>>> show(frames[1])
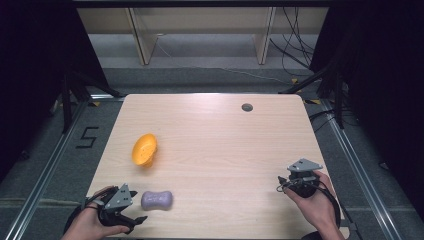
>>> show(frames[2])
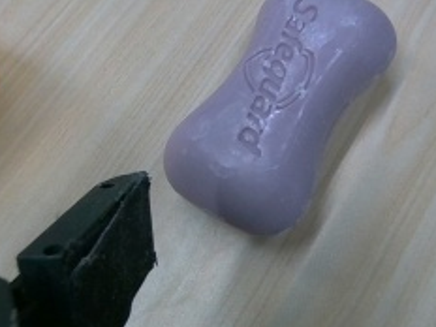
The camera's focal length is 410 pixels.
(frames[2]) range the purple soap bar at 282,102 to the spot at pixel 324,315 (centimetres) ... 7
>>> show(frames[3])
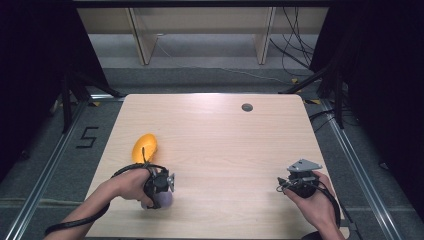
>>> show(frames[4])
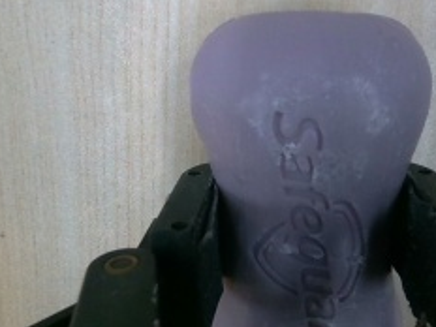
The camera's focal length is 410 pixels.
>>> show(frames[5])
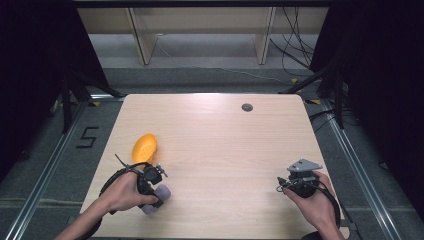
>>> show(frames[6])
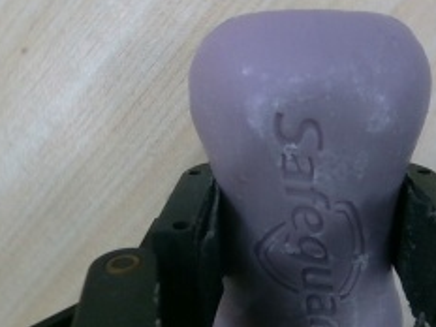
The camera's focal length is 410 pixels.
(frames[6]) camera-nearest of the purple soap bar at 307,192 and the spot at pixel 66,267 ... purple soap bar at 307,192
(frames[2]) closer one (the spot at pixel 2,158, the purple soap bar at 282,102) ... purple soap bar at 282,102
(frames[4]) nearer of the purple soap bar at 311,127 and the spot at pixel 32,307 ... purple soap bar at 311,127
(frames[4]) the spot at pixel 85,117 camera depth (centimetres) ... 11
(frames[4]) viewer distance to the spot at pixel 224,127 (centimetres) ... 8
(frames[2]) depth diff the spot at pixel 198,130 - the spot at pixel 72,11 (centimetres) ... -7
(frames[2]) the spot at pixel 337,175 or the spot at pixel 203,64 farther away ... spot at pixel 203,64
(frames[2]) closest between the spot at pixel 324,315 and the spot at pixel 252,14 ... spot at pixel 324,315
